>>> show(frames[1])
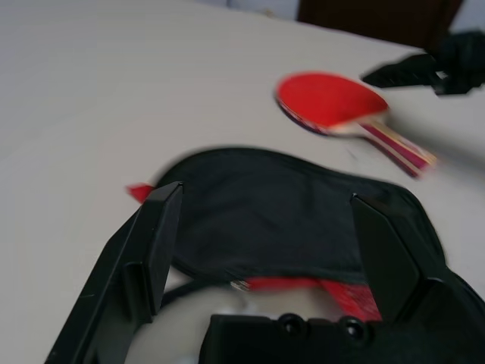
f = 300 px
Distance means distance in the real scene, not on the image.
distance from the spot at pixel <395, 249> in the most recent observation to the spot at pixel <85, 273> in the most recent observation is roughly 21.6 centimeters
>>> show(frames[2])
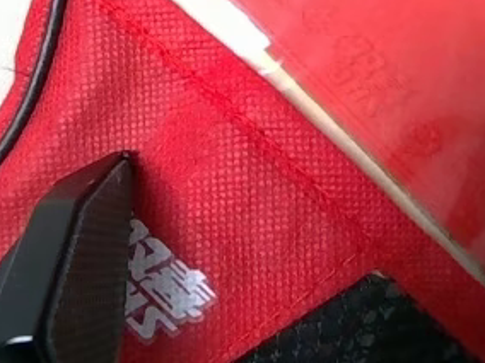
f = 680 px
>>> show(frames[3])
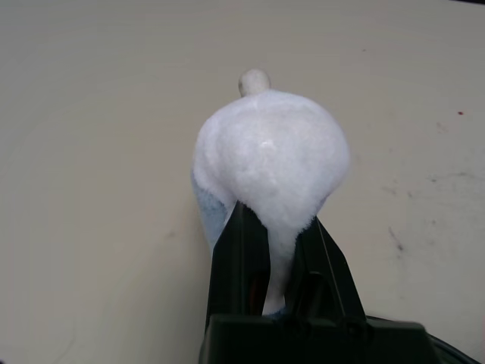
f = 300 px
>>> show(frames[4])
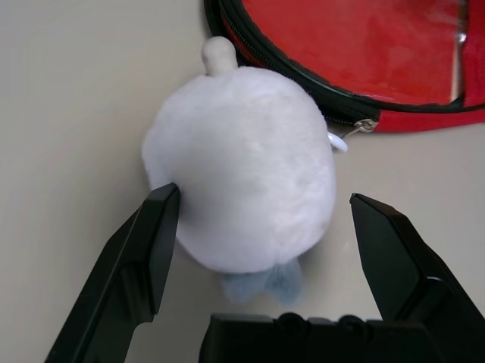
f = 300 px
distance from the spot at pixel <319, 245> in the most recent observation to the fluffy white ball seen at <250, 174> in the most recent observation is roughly 7.7 centimeters
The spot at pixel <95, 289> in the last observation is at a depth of 6.9 centimeters.
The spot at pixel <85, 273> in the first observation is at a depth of 22.2 centimeters.
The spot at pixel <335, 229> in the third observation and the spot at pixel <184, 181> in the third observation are 12.4 centimeters apart.
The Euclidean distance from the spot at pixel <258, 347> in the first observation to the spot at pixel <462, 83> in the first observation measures 34.1 centimeters.
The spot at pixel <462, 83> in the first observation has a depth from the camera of 29.1 centimeters.
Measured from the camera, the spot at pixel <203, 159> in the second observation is 14.1 centimeters away.
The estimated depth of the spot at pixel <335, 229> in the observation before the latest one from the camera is 22.0 centimeters.
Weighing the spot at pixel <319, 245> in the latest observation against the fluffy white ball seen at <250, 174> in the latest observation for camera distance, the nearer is the fluffy white ball seen at <250, 174> in the latest observation.
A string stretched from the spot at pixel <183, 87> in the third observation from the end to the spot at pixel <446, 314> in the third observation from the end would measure 7.3 centimeters.
